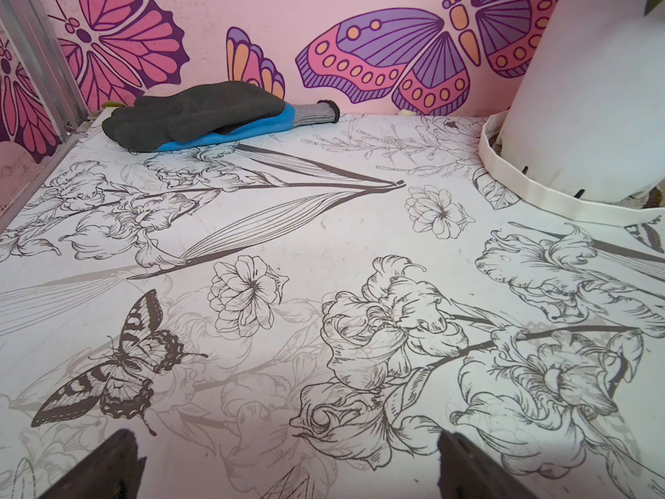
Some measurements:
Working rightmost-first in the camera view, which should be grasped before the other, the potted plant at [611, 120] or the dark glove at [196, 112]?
the potted plant
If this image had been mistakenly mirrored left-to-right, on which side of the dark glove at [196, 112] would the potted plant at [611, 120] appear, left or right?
left
